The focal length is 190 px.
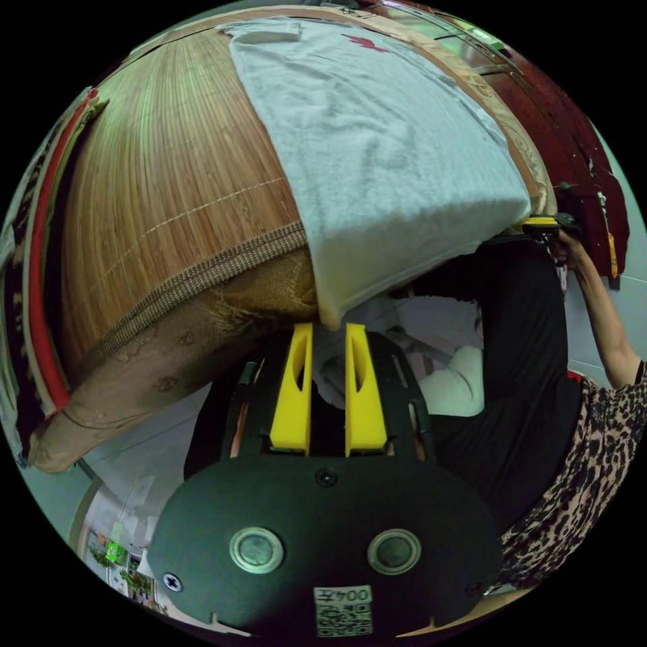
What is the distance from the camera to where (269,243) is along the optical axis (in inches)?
5.37

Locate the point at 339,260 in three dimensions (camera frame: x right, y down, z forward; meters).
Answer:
(0.012, -0.061, 0.164)

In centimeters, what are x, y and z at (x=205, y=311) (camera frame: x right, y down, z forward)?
(-10.1, -1.5, 13.9)

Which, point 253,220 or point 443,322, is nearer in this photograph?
point 253,220

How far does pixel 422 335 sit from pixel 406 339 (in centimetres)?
25.8

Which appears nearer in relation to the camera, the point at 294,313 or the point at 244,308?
the point at 244,308

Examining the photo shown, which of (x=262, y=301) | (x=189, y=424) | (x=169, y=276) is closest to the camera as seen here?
(x=169, y=276)

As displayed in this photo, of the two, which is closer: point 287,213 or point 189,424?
point 287,213

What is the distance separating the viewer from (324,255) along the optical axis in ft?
0.51

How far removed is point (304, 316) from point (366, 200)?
13.3 centimetres

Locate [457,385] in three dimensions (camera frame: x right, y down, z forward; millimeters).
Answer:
(374, 160, 450)

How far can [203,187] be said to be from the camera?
0.11 m

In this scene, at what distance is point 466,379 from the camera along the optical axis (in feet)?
1.50

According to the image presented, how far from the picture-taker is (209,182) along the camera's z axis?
0.11 meters

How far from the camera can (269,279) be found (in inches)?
6.03

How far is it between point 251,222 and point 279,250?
33 millimetres

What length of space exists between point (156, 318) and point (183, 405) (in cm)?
109.6

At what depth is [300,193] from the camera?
0.414 ft

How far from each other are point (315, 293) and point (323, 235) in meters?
0.06

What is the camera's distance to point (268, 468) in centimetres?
4.7

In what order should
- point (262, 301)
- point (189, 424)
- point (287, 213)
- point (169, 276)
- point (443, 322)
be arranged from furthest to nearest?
point (443, 322) → point (189, 424) → point (262, 301) → point (287, 213) → point (169, 276)

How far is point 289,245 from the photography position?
0.14 meters

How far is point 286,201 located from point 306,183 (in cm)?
2.2
